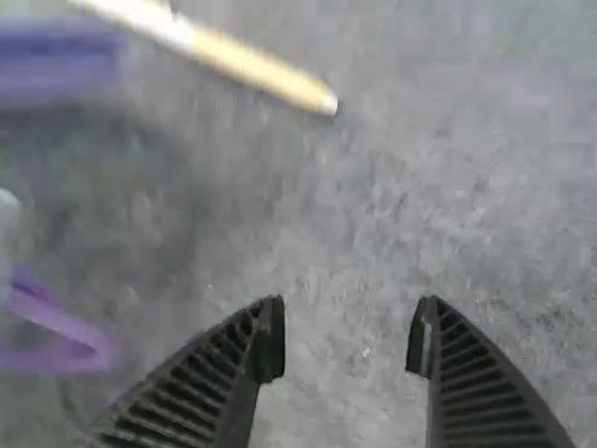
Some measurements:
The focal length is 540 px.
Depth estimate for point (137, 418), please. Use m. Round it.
0.09
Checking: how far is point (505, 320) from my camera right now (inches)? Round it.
8
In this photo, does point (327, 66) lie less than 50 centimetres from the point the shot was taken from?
Yes.
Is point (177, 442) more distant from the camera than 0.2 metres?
No.
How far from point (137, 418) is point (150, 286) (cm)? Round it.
14
